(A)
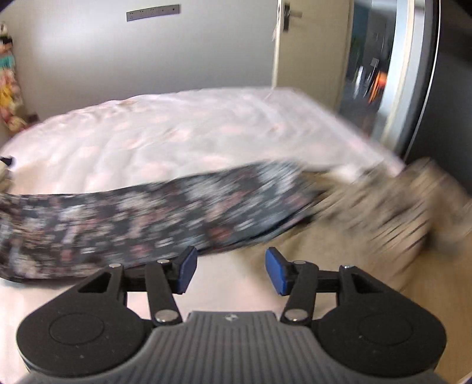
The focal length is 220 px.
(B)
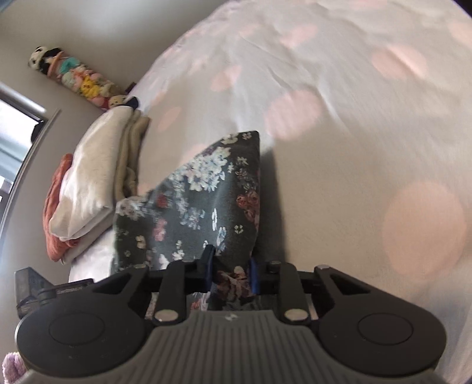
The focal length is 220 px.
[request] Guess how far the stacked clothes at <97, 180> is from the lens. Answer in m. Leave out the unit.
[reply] 0.35
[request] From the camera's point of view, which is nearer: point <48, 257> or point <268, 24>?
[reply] point <268, 24>
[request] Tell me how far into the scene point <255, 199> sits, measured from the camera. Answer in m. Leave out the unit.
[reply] 0.15
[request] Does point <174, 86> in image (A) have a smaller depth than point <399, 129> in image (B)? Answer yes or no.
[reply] no
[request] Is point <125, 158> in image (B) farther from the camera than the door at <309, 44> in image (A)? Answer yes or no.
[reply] no
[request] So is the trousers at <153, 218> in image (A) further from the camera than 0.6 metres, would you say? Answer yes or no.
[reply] no
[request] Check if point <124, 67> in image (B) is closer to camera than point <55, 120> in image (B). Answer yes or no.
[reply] no
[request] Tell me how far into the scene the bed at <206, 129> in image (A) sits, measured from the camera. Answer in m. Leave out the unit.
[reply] 0.64
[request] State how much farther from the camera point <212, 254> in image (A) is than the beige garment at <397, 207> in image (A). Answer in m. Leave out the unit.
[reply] 0.10
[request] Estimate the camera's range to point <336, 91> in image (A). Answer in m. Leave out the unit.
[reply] 1.78
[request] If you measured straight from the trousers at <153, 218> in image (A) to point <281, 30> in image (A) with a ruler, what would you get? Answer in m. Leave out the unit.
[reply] 1.66
